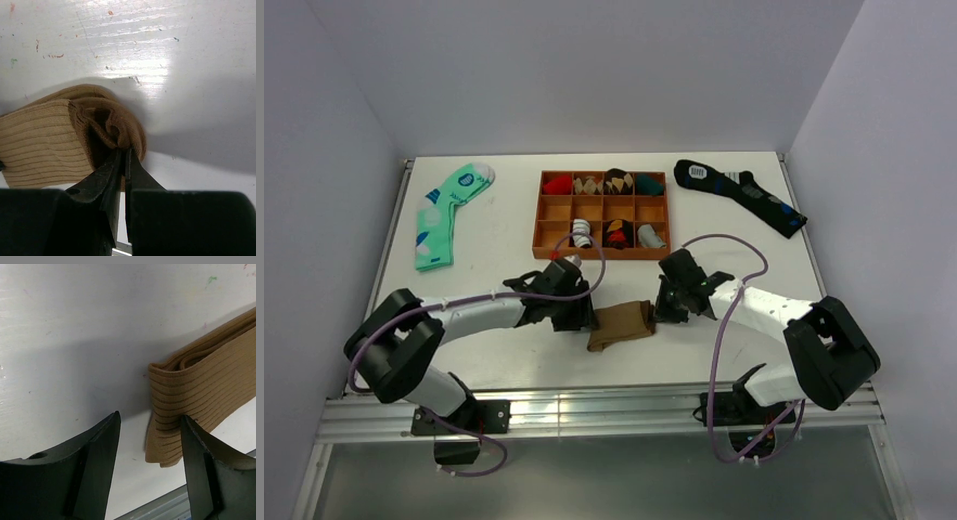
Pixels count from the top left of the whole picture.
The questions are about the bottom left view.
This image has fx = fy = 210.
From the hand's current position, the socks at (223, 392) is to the right.
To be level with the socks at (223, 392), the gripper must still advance 25 millimetres.
